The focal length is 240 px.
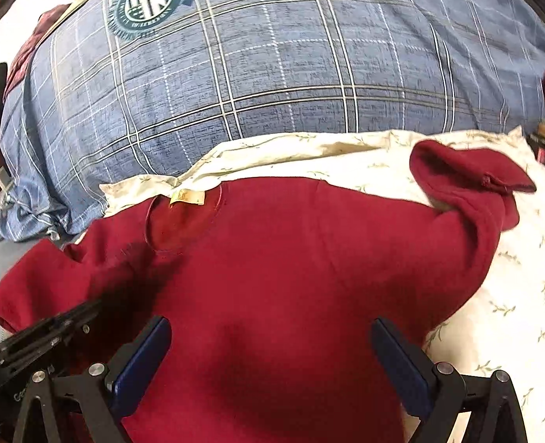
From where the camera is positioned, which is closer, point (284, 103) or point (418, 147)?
point (418, 147)

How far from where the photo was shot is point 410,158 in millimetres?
229

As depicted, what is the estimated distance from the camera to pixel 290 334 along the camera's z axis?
13.0cm

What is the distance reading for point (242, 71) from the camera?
26.7 centimetres

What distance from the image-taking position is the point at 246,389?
11.3 centimetres

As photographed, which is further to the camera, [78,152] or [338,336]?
[78,152]

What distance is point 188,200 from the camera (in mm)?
262

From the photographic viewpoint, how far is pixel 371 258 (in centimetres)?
15.5

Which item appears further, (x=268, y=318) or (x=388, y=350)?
(x=268, y=318)

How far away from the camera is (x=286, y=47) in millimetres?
250

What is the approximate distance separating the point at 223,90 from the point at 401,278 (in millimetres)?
290

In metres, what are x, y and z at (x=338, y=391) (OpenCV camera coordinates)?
(0.036, 0.089, 0.102)

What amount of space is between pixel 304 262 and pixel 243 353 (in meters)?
0.07

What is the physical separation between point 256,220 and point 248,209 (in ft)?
0.06

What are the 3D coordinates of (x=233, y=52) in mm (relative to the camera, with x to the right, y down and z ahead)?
(-49, -222, 257)

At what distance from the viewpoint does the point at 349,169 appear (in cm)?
25.1

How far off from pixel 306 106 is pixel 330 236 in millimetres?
191

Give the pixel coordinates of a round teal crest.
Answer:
(148,7)
